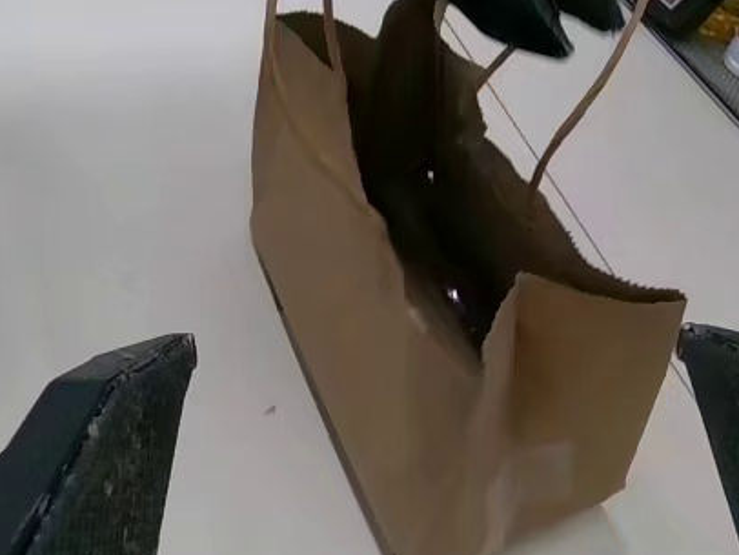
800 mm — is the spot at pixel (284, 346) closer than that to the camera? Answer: yes
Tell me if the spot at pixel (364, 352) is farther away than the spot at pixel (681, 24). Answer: no
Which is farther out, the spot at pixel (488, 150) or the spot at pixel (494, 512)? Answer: spot at pixel (488, 150)
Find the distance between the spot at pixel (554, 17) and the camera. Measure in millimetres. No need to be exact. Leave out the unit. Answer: 214
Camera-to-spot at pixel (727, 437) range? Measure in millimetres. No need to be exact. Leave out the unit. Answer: 90
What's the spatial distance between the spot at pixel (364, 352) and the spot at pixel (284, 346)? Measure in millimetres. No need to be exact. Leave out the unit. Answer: 85
